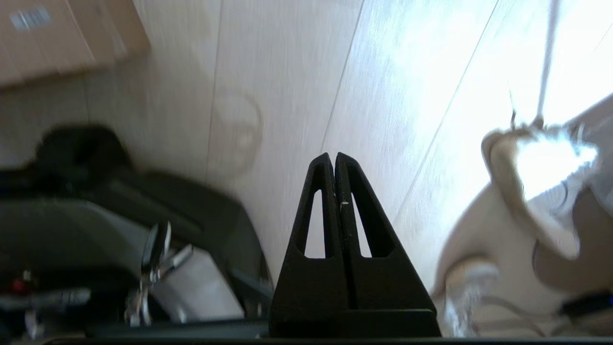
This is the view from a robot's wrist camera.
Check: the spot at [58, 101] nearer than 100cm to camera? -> Yes
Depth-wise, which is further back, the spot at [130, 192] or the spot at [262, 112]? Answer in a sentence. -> As for the spot at [130, 192] and the spot at [262, 112], the farther away is the spot at [262, 112].
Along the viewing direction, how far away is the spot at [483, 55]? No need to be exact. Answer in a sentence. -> Looking through the camera, the spot at [483, 55] is about 52cm away.
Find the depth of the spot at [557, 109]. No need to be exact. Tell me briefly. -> The spot at [557, 109] is at a depth of 54cm.
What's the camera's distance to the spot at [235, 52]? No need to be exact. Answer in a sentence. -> The estimated depth of the spot at [235, 52] from the camera is 51cm.
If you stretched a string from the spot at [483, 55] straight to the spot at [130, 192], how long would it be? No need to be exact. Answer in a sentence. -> The real-world distance between the spot at [483, 55] and the spot at [130, 192] is approximately 58cm.
